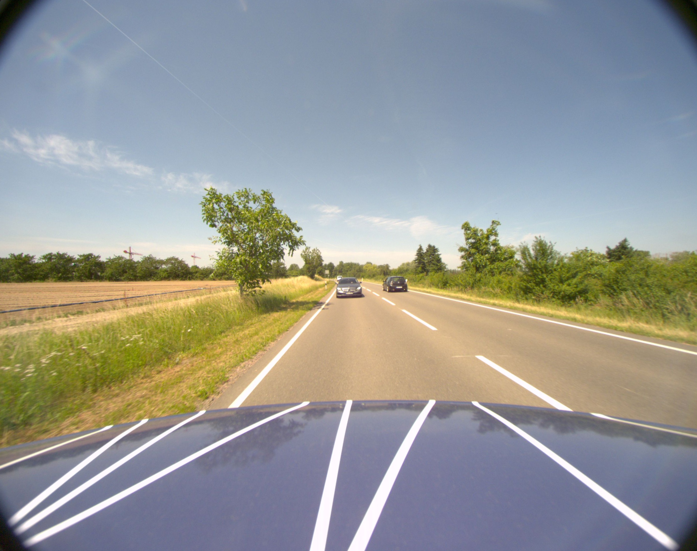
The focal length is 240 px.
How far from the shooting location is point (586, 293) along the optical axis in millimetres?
10840

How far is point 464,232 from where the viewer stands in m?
20.5

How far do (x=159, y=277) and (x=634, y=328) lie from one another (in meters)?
73.9

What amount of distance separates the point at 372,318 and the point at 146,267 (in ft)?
218

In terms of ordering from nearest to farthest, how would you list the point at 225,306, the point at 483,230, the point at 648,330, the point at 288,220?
the point at 648,330 → the point at 225,306 → the point at 288,220 → the point at 483,230

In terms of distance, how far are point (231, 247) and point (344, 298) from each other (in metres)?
8.66

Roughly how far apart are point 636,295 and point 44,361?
1512 cm

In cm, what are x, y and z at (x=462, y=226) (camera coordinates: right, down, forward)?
(955, -432, 2068)

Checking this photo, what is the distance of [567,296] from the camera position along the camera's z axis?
10560mm

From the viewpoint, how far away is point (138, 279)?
55525 millimetres

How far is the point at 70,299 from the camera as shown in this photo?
57.1 ft

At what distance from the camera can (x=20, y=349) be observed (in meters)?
4.54

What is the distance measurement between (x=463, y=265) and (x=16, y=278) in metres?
77.4

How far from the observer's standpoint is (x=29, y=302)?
1621 centimetres

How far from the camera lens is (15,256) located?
47.2 meters

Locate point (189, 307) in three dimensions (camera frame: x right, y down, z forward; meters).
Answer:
(-5.66, 1.03, 8.64)

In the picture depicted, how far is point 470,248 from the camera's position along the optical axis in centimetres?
2046

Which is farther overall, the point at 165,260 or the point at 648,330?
the point at 165,260

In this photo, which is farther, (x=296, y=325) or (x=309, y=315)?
(x=309, y=315)

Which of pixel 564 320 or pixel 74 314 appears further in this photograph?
pixel 74 314

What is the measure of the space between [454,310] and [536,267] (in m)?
4.67

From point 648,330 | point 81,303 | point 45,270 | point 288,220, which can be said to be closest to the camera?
point 648,330

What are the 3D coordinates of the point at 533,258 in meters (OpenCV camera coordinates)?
(8.73, -0.94, 11.64)
